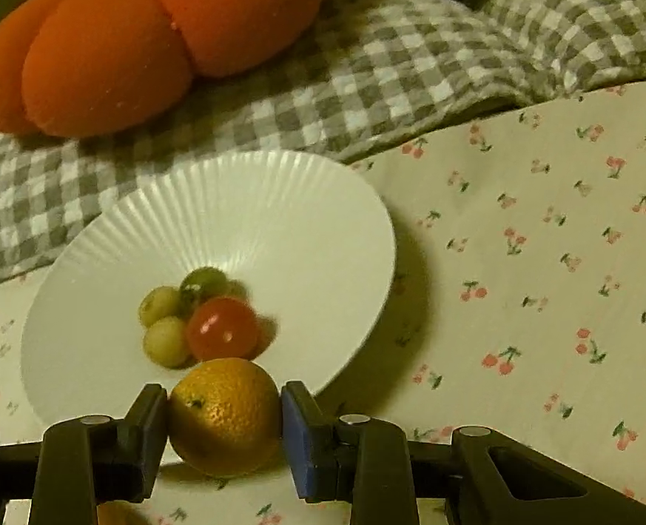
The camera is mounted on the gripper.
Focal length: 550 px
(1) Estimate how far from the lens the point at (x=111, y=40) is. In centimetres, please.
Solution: roughly 32.2 cm
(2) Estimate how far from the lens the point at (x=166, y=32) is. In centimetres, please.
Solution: roughly 32.8 cm
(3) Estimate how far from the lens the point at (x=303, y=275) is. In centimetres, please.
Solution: roughly 29.3 cm
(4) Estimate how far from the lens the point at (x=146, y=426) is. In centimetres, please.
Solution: roughly 10.6 cm
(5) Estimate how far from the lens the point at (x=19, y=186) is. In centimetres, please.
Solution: roughly 38.5 cm
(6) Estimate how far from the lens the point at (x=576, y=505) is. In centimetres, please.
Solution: roughly 6.7 cm
